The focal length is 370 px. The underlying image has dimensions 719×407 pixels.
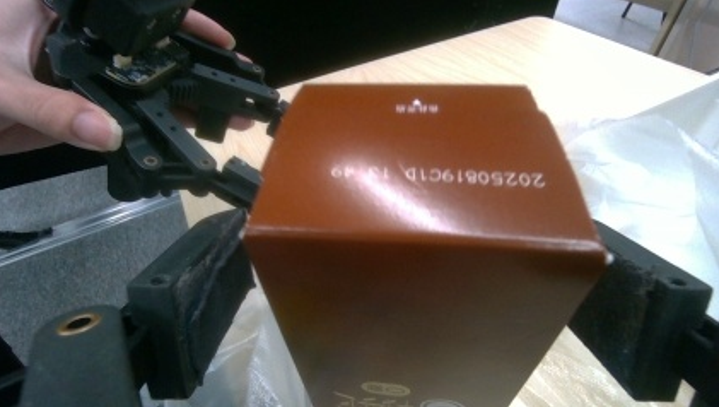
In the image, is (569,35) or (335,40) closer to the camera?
(569,35)

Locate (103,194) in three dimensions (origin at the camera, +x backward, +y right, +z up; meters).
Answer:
(-1.323, -0.925, 0.034)

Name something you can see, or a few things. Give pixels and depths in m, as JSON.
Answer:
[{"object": "brown box", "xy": [424, 221], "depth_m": 0.057}]

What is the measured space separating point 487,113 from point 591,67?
0.53 metres

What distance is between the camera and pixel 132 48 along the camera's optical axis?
0.17 m

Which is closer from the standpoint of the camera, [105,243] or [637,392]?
[637,392]

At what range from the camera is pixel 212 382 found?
7.28 inches

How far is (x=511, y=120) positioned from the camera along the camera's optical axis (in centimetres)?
7.3

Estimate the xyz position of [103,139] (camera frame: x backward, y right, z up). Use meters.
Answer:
(-0.159, -0.111, 0.028)

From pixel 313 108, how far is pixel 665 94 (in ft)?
1.74

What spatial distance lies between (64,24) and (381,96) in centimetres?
17.3

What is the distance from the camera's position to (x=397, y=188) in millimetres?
61

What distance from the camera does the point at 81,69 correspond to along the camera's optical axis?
0.547 ft

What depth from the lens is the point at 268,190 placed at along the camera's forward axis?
0.176ft

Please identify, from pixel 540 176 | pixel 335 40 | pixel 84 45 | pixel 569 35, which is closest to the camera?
pixel 540 176

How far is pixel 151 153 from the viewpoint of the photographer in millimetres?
164

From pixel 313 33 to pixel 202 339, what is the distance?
1.09 meters

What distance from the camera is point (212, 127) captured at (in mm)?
231
